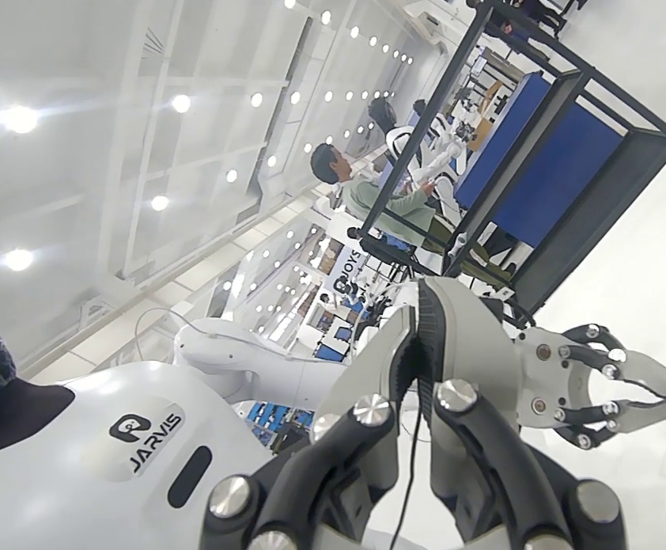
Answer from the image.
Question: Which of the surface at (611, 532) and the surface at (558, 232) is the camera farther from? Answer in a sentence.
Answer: I'd go with the surface at (558, 232).

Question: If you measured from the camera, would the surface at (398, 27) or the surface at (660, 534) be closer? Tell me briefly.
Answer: The surface at (660, 534), I think.

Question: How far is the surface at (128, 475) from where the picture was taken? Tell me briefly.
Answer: Roughly 0.371 m from the viewpoint.

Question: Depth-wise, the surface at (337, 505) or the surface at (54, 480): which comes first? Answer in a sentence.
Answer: The surface at (337, 505) sits closer.

